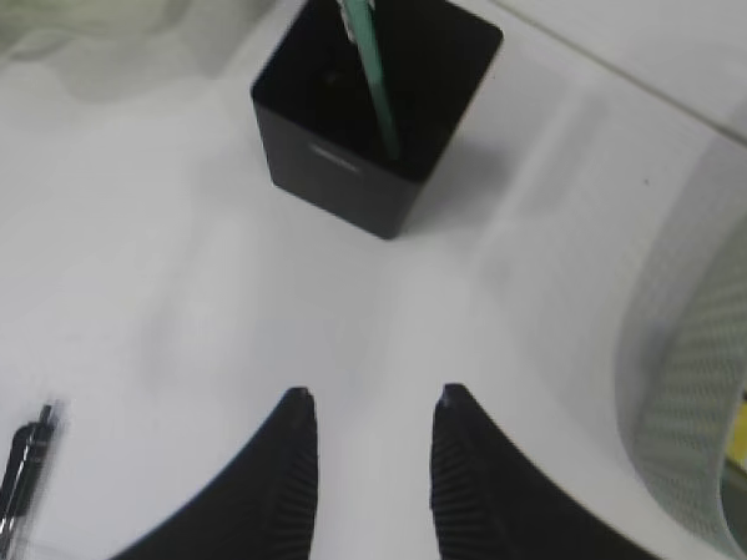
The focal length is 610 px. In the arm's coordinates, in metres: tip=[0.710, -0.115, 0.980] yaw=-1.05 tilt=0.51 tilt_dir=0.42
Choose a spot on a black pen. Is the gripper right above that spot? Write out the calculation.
Black pen: pixel (33, 437)
Going straight down, the gripper lands at: (344, 357)
Error right in the image ≈ -0.144 m
Error up in the image ≈ -0.035 m
Image right, in the arm's axes = (cos(yaw), sin(yaw)) = (cos(-1.05), sin(-1.05)) = (0.498, -0.867)
Image up, in the arm's axes = (-sin(yaw), cos(yaw)) = (0.867, 0.498)
Move = error right * image right + error up * image up = -0.144 * (0.498, -0.867) + (-0.035) * (0.867, 0.498) = (-0.102, 0.107) m
New position = tip + move = (0.710, -0.115) + (-0.102, 0.107) = (0.608, -0.008) m
Distance to move = sqrt((-0.102)^2 + 0.107^2) = 0.148 m
Lined up (within 0.02 m)? 0.148 >= 0.02, so no
